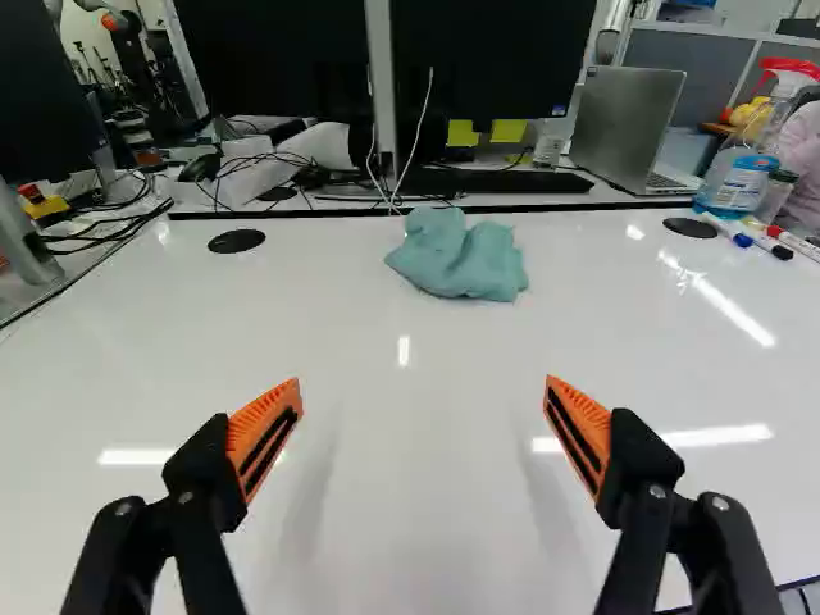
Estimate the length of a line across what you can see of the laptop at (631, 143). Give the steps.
Actual span: about 26.3 cm
Opposite edges: (631, 67), (631, 194)
Span in pixels = 194 - 67 = 127 px
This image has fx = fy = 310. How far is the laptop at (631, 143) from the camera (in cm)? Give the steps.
Depth = focal length * actual span / span in pixels = 310 * 26.3 / 127 = 64.2 cm
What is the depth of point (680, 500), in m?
0.107
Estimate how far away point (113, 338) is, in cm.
31.9
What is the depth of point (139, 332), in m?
0.328
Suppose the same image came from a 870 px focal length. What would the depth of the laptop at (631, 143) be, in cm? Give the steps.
Depth = focal length * actual span / span in pixels = 870 * 26.3 / 127 = 180.2 cm
